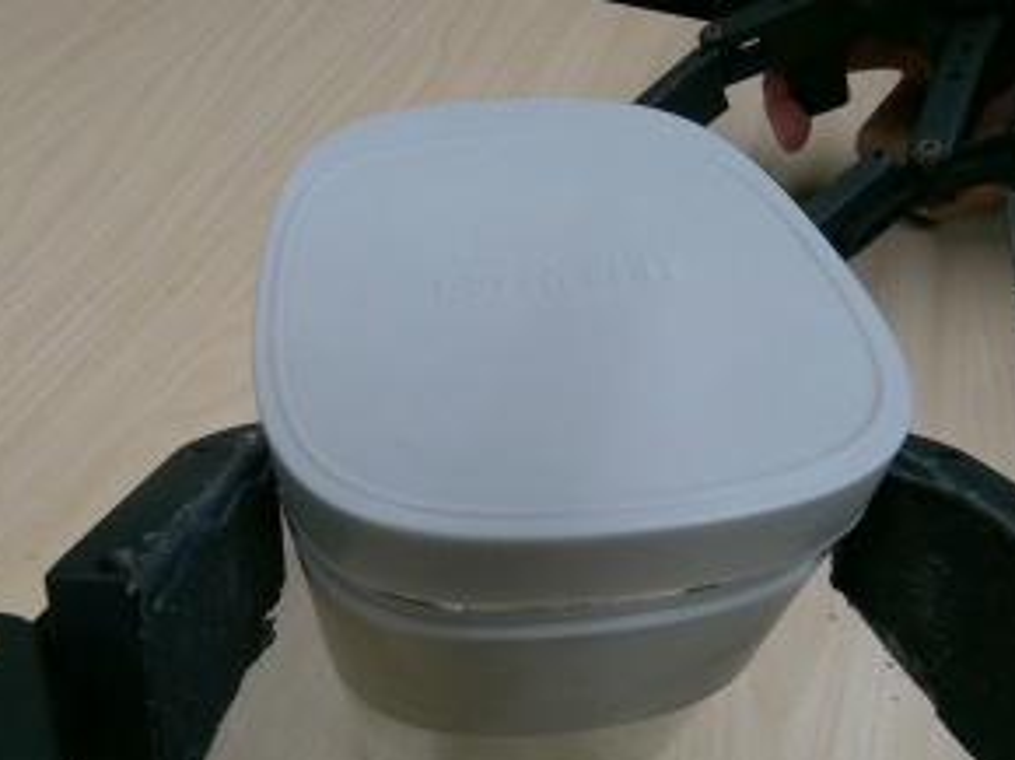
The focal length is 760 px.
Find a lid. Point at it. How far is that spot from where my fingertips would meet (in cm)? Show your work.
Where the fingertips would meet: at (558, 470), depth ≈ 11.4 cm
Lid: at (582, 390), depth ≈ 7.0 cm
Forward = object depth − fingertip depth = 7.0 − 11.4 = -4.4 cm
Right of the fingertips ≈ -0.1 cm
Down from the fingertips ≈ -1.0 cm
Total distance = √(forward² + right² + down²) = √((-4.4)² + (-0.1)² + (-1.0)²) = 4.5 cm
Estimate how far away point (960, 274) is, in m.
0.280
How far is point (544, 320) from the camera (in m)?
0.076
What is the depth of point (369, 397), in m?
0.069
